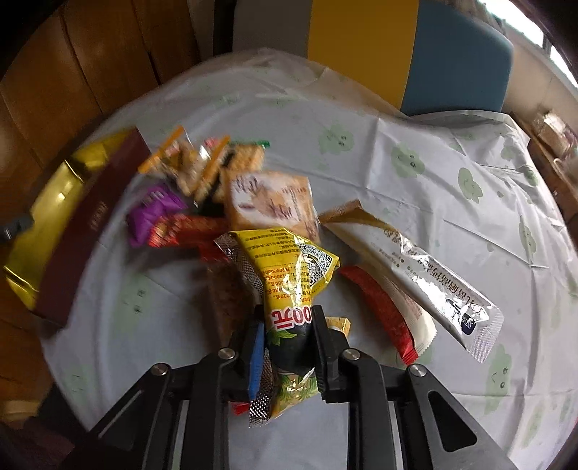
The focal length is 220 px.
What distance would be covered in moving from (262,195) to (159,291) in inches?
4.61

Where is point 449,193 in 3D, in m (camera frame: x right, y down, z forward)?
(0.190, -0.069, 0.202)

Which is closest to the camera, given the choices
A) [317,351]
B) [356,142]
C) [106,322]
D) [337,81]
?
[317,351]

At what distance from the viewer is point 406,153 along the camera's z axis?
23.3 centimetres

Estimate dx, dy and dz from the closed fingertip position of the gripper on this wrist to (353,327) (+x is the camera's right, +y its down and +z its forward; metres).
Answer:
(0.047, 0.017, 0.019)

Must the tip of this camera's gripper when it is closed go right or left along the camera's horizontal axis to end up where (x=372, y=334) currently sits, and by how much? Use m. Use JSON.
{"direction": "right", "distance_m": 0.060}

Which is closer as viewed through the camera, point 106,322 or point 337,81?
point 106,322

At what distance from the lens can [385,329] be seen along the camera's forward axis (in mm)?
141

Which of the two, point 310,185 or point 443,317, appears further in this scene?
point 310,185

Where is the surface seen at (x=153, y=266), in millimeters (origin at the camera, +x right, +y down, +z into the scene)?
(-120, 12, 175)

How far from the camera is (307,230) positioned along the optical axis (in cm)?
16.8

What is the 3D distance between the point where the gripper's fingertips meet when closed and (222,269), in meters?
0.055

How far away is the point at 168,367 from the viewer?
2.70 inches

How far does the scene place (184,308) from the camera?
157mm

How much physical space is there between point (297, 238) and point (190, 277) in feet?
0.320

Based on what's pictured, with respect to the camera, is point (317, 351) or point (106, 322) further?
point (106, 322)

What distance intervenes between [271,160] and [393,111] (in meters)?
0.619

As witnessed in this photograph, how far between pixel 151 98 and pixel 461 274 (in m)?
0.708

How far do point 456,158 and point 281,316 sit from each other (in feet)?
1.077

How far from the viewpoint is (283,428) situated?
0.115 metres

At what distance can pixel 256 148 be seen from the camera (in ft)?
0.714

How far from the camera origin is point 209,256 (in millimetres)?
158

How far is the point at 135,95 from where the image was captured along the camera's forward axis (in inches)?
28.84

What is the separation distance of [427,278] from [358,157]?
0.163m

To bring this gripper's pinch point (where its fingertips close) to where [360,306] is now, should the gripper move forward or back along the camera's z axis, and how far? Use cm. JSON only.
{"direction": "forward", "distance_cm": 2.6}

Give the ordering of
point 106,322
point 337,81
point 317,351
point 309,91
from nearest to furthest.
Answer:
point 317,351 → point 106,322 → point 309,91 → point 337,81

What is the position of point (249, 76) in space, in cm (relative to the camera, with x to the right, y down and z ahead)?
(-9.8, -46.3, 44.3)
